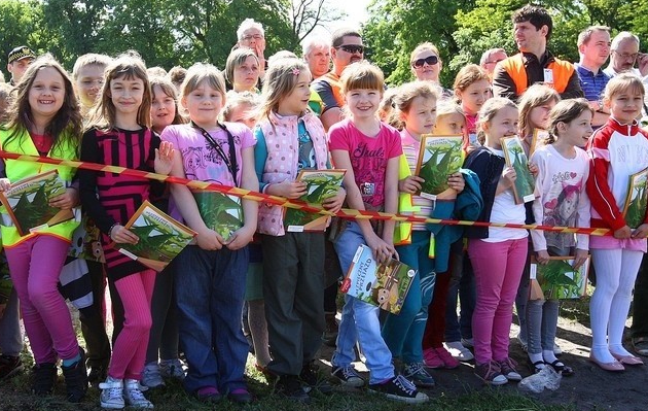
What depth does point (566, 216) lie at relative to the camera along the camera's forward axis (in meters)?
5.57

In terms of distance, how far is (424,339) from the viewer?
18.5 ft

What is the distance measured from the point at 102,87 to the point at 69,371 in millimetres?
1697

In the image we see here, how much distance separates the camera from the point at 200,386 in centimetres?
450

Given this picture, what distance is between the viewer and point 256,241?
482 centimetres

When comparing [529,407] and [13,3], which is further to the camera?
[13,3]

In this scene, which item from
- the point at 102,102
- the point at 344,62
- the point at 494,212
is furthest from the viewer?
the point at 344,62

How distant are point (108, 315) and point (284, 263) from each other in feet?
6.53

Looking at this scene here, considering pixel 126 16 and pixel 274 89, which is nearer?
pixel 274 89

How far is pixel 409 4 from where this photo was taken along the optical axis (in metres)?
36.9

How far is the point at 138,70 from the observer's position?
4.31 m

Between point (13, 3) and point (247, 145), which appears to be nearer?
point (247, 145)

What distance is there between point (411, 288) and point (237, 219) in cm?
132

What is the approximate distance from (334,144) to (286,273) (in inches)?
35.2

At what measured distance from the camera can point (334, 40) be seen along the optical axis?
642cm

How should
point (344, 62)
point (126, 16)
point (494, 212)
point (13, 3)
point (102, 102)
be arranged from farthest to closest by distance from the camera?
1. point (13, 3)
2. point (126, 16)
3. point (344, 62)
4. point (494, 212)
5. point (102, 102)

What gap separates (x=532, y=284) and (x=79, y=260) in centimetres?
317

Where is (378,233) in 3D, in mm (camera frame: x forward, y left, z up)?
(4990, -363, -187)

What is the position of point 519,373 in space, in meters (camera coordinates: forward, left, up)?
(5.47, -1.43, -1.22)

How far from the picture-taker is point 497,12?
31.6 meters

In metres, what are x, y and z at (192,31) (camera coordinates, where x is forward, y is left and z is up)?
(38.59, 6.93, 9.19)

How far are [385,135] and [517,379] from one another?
1965mm

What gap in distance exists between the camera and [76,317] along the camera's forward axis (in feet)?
20.9
